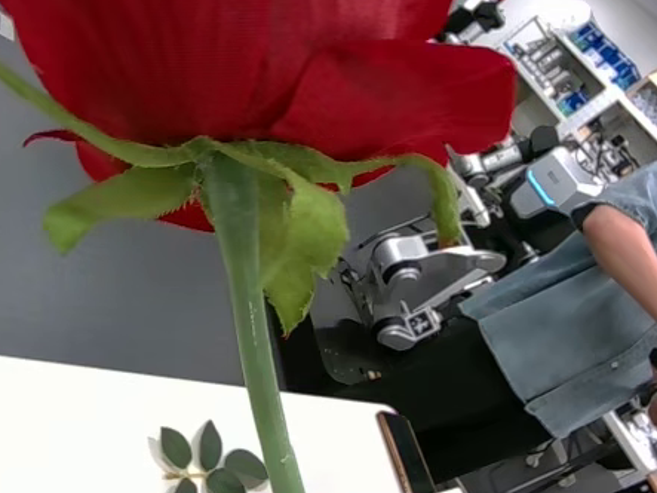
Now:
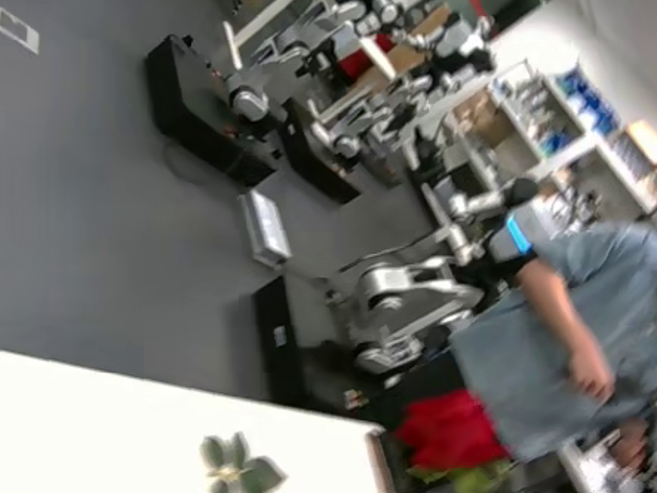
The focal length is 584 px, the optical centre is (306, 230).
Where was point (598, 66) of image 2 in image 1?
[613, 17]
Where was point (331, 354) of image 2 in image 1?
[349, 333]
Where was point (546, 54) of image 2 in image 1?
[557, 10]
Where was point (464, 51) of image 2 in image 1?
[469, 7]
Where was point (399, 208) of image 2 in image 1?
[415, 183]
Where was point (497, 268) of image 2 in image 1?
[519, 227]
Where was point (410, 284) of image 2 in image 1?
[427, 252]
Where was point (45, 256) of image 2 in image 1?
[29, 248]
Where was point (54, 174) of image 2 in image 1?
[36, 163]
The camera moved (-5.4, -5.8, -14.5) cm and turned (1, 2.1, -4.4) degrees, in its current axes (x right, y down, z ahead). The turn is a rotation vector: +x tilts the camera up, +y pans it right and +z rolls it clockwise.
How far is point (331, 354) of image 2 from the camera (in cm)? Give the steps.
Same point in image 1: (349, 333)
Lens distortion: small
Corrected for the turn = (349, 333) rotated by (-1, -2.1, 4.4) degrees = (319, 346)
Disparity in x = 319 − 331 = -12 px
Pixels from centre = 319 − 306 = 13 px
Depth = (focal length × move right − pixels from centre × move ahead) / disparity = (584 × (-5.4) − 13 × (-14.5)) / (-12) = (-3153.6 − (-188.5)) / (-12) = -2965.1 / (-12) = 247.1 cm
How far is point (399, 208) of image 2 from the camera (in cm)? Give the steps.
Same point in image 1: (415, 183)
Lens distortion: small
Corrected for the turn = (415, 183) rotated by (-1, -2.1, 4.4) degrees = (396, 201)
Disparity in y = 201 − 208 = -7 px, too small to triangulate
Depth ≈ 570.7 cm
